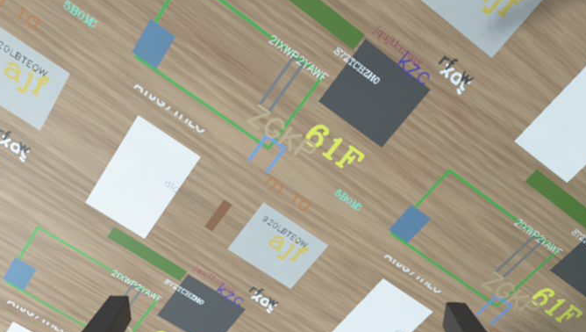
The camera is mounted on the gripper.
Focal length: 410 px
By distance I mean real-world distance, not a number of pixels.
1. distance the spot at (295, 119) and the spot at (160, 133)
Reply in plain English.
Roughly 0.087 m.
2. Using depth, how far is the spot at (236, 137) from the spot at (431, 126)? Reply in plain English.
Estimated: 0.123 m.
3. Let me know the depth of the spot at (295, 119). Reply in plain English.
Roughly 0.256 m from the viewpoint.
4. Compute the depth of the spot at (431, 126) in camera coordinates. Reply in plain English.
Close to 0.257 m.
5. Say how far the spot at (246, 198) is from the spot at (513, 68). Reply in plain English.
0.183 m
6. So how far away from us is the spot at (513, 68) in this picture? Reply in plain English.
Depth: 0.245 m.
